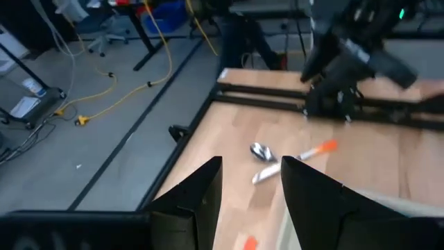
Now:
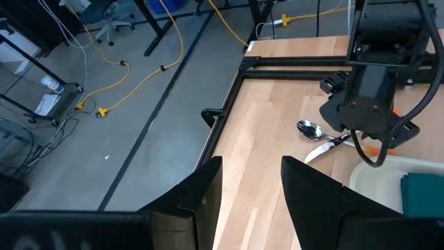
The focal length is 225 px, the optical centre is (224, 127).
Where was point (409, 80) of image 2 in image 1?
[347, 117]
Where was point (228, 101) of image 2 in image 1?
[195, 121]
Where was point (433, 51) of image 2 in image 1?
[371, 95]
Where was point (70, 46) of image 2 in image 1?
[60, 52]
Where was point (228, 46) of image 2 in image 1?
[215, 71]
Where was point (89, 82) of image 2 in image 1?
[73, 89]
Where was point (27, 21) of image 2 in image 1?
[19, 23]
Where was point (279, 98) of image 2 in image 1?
[241, 122]
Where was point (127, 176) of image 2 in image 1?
[97, 187]
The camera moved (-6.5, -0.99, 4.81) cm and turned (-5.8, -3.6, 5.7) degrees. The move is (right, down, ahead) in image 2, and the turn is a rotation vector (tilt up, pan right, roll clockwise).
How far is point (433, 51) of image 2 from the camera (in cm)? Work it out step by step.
Match in image 1: (371, 95)
Lens distortion: small
With the camera's turn undone = (371, 95) rotated by (5.8, 3.6, -5.7) degrees = (391, 53)
Shift in x = 391 - 433 = -42 px
Pixels from centre = 391 - 224 = 167 px
Depth = (focal length · move right - pixels from centre · move ahead) / shift = (225 · (-6.5) - 167 · 4.81) / (-42) = (-1462.5 - 803.27) / (-42) = -2265.77 / (-42) = 53.9 cm
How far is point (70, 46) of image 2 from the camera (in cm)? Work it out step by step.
Match in image 1: (60, 52)
Lens distortion: small
With the camera's turn undone = (60, 52) rotated by (5.8, 3.6, -5.7) degrees = (68, 46)
Shift in x = 68 - 70 = -2 px, too small to triangulate
Estimated depth ≈ 422.1 cm
